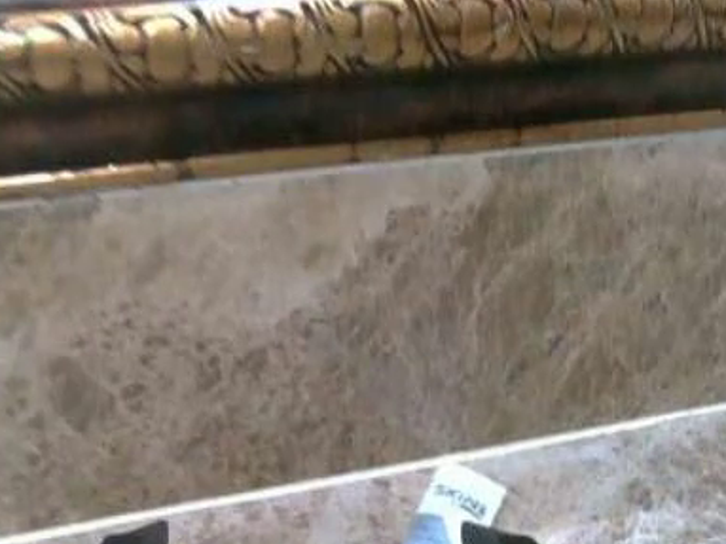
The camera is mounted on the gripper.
Tell me the distance from the viewpoint to the spot at (154,237).
24.7 centimeters.
Tell me the distance from the viewpoint to the blue-marked tube located at (440,541).
27.7 centimeters.
Tell me the distance from the viewpoint to the spot at (406,182).
27.4 centimeters.
Tell me the distance from the viewpoint to the spot at (406,486).
31.0 centimeters.
Tell me the distance from the viewpoint to the spot at (505,512).
30.2 centimeters.
Tell me the distance from the viewpoint to the spot at (241,169).
25.1 centimeters.
distance from camera to the spot at (713,63)?
29.7 centimeters.
